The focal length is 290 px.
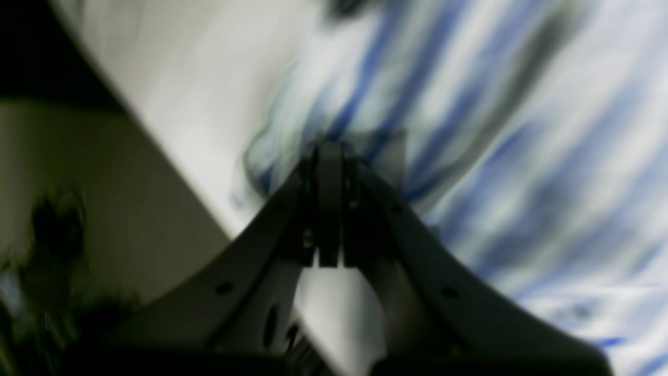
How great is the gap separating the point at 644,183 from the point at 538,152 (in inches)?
1.48

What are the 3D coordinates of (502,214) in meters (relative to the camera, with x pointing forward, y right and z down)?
(0.123, 0.072, 0.011)

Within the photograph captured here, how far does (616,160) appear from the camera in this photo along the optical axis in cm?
10.9

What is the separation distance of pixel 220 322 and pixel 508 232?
4.75 inches

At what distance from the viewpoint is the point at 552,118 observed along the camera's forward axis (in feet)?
0.375

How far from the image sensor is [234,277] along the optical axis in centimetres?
6.1

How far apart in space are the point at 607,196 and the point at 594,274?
33 millimetres

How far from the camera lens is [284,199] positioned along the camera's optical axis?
3.46 inches

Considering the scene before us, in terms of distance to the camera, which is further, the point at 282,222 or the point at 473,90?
the point at 473,90

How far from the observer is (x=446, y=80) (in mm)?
118

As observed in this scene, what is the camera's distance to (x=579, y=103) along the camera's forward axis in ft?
0.362

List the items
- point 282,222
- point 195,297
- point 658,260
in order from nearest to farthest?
point 195,297, point 282,222, point 658,260

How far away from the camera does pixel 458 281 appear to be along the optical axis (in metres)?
0.060

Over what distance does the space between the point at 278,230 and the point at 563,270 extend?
124 mm

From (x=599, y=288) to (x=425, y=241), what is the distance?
103 mm

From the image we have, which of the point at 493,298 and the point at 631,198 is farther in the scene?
the point at 631,198

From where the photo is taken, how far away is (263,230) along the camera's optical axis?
75mm

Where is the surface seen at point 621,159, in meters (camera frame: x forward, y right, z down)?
(0.108, 0.110, -0.011)

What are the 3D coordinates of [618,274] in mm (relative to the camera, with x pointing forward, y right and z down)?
(115, 115, 35)

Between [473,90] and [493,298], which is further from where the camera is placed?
[473,90]

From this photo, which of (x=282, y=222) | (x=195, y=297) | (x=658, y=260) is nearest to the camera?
(x=195, y=297)

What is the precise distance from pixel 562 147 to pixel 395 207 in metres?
0.083

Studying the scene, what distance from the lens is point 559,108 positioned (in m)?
0.113
